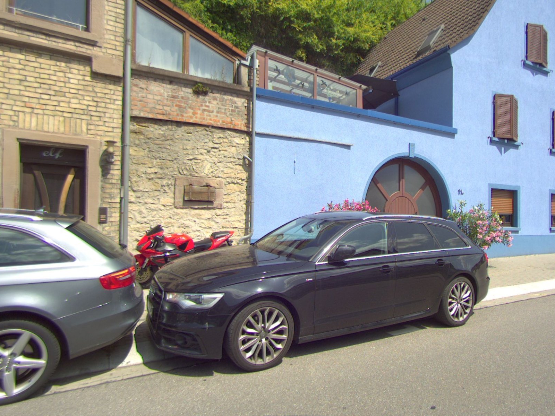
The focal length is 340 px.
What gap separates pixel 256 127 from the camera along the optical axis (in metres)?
7.64

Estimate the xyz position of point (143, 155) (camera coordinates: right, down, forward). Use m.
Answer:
(-2.56, -0.96, 6.70)

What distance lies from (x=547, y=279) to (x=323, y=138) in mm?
5994

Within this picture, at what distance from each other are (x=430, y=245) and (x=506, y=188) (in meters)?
9.70

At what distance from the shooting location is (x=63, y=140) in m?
5.66

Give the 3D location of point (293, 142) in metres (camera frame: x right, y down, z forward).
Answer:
(0.39, -1.46, 7.94)

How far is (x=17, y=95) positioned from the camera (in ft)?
17.8

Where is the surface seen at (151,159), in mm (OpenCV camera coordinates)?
(-2427, -908, 6753)

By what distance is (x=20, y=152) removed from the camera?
560cm

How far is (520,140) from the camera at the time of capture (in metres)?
12.0

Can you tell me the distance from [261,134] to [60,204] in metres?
4.01

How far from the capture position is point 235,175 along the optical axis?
7.43 m

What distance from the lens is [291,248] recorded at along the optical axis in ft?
17.1

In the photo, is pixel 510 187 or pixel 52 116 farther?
pixel 510 187

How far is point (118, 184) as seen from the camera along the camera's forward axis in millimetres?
6460

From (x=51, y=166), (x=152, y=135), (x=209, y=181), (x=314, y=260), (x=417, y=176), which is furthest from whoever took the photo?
(x=417, y=176)

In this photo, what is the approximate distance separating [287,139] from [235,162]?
137cm

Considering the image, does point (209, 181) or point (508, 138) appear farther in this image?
point (508, 138)

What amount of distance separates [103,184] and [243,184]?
2.70m

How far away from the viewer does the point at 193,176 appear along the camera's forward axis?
7049 mm

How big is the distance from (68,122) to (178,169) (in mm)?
1963

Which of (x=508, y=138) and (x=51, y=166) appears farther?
(x=508, y=138)

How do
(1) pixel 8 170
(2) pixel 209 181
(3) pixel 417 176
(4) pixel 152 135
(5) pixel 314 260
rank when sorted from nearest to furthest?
(5) pixel 314 260 < (1) pixel 8 170 < (4) pixel 152 135 < (2) pixel 209 181 < (3) pixel 417 176
